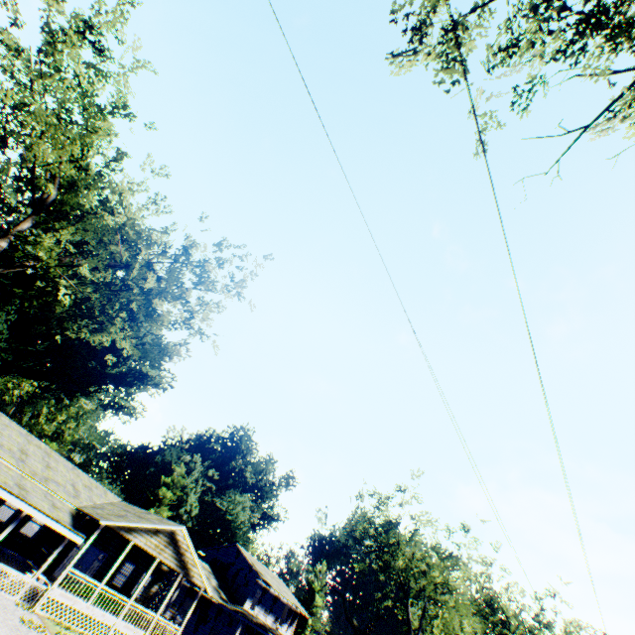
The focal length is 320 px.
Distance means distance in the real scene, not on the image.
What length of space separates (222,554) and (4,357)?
3998 centimetres

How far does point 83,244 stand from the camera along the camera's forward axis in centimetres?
2127

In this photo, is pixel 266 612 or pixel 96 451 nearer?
pixel 266 612

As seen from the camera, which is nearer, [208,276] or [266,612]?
[208,276]

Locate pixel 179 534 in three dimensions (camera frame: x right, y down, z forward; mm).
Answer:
(-10326, 16174, 23688)

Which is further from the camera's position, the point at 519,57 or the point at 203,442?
the point at 203,442

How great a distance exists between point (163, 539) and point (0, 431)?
13.6 metres

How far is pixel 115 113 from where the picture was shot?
50.7 feet

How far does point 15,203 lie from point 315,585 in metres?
77.7

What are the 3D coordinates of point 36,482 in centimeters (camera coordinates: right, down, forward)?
(-1838, 1080, 2075)

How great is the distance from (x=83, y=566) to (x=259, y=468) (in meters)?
43.2

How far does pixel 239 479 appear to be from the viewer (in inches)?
2393

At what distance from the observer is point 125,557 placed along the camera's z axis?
25.0 metres

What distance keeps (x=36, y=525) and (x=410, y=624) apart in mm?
44331

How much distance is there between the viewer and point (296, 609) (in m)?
40.8

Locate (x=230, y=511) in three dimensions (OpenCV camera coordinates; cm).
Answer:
(-1365, 3051, 4994)

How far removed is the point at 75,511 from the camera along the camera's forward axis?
72.5 feet

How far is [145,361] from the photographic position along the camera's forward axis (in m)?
52.6

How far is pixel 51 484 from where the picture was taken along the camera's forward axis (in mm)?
21703

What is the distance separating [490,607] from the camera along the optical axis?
5072cm

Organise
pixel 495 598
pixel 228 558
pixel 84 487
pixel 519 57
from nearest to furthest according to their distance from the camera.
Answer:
pixel 519 57, pixel 84 487, pixel 228 558, pixel 495 598

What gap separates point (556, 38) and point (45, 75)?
2138 cm

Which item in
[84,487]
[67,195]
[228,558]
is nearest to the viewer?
[67,195]
